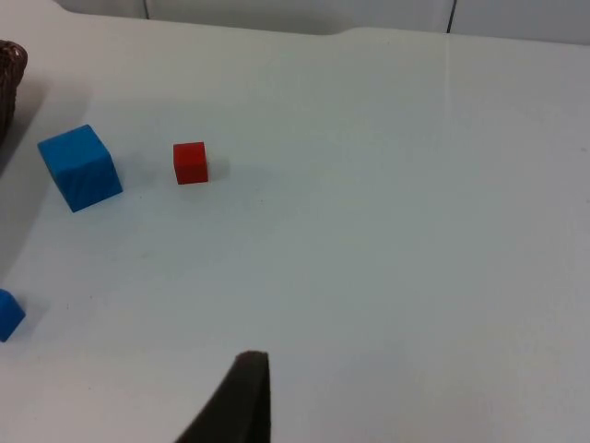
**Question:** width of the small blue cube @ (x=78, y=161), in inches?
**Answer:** 2.0 inches

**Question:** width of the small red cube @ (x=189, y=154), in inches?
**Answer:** 1.2 inches

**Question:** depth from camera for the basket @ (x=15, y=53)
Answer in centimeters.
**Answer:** 56.5 centimeters

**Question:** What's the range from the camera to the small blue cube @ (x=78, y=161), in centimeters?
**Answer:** 49.3 centimeters

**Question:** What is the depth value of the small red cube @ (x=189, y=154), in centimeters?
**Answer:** 53.7 centimeters

